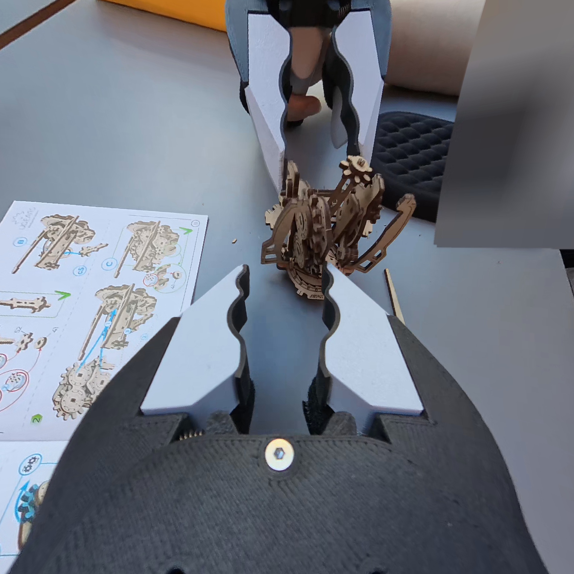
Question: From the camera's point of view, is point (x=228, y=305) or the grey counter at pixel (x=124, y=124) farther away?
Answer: The grey counter at pixel (x=124, y=124)

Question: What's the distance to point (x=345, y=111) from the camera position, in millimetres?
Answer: 154mm

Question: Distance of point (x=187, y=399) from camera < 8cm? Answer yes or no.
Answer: Yes

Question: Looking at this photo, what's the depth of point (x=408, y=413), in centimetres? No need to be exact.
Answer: 6cm

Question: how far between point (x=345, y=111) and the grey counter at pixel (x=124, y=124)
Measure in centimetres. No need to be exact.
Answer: 21cm

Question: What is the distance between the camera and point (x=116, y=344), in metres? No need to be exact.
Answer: 0.15m

